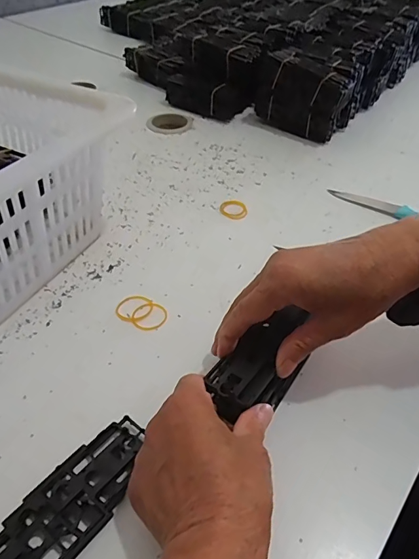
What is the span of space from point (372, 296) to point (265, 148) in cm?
40.1

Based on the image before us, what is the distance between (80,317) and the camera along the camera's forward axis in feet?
1.250

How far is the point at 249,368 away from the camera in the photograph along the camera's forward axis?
0.983 ft

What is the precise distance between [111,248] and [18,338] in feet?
0.438

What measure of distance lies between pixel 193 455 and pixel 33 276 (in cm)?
24.1

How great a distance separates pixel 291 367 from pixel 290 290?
2.41 inches

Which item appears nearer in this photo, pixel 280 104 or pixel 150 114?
pixel 280 104

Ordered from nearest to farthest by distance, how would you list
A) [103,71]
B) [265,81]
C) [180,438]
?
[180,438] < [265,81] < [103,71]

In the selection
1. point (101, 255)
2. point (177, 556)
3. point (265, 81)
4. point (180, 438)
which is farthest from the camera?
point (265, 81)

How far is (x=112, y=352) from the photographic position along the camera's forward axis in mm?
354

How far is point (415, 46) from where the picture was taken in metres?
0.883

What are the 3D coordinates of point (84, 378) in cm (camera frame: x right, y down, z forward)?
(-9.8, 7.7, 33.6)

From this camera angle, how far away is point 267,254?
443mm

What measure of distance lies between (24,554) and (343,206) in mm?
450

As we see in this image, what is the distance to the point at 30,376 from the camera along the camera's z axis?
0.337 m

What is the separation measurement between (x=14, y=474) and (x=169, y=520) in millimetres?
128

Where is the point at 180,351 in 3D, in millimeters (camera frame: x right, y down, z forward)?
(-24, 60, 357)

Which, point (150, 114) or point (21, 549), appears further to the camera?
point (150, 114)

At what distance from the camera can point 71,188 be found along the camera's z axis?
377mm

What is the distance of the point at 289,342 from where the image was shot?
29.2 centimetres

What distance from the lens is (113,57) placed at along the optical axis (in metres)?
0.890

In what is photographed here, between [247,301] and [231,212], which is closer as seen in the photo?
[247,301]

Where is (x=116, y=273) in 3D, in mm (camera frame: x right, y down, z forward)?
(-92, -6, 424)
